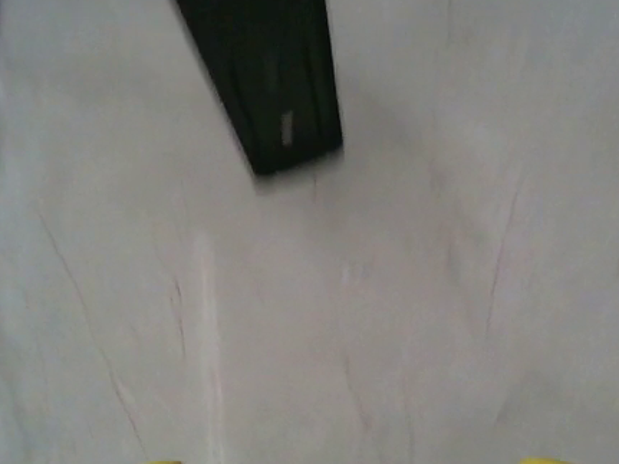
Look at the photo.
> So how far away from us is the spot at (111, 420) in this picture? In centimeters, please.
21.4
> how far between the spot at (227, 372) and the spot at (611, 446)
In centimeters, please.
13.3
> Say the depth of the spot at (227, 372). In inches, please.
8.2
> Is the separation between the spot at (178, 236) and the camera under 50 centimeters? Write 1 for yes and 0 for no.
1
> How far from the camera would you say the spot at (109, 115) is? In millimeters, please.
267
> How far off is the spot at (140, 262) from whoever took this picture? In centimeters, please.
23.6
